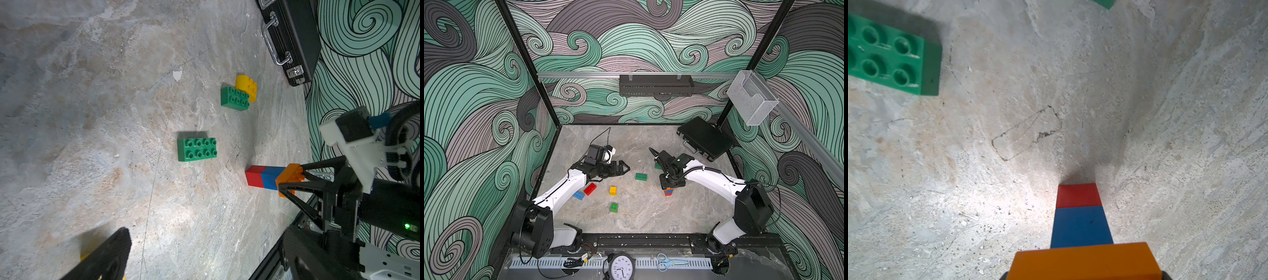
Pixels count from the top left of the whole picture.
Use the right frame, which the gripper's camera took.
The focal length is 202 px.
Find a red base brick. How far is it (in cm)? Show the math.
Pixel: (1079, 194)
Edges: (1057, 196), (1099, 194)
Apparent size = √((1099 − 1057)² + (196 − 194)²) = 42 px
Actual size ≈ 3.2 cm
Distance = focal length × actual size / apparent size = 202 × 3.2 / 42 = 15.4 cm
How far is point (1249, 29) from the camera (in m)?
0.148
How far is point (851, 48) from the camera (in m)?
0.115
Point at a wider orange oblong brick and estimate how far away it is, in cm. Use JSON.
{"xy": [1084, 264], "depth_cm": 8.5}
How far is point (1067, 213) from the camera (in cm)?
13.2
